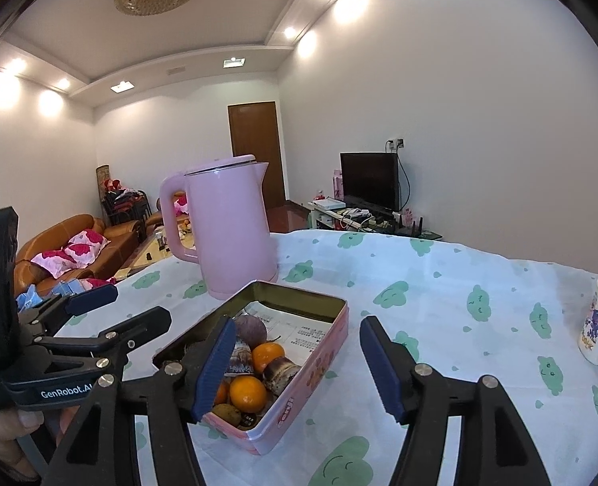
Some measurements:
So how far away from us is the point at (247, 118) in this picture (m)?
3.96 m.
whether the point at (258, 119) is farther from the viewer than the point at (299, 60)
Yep.
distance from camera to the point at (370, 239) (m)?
0.44 m.
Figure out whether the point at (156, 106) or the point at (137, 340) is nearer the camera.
The point at (137, 340).
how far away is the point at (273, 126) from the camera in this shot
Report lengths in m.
4.14 m.
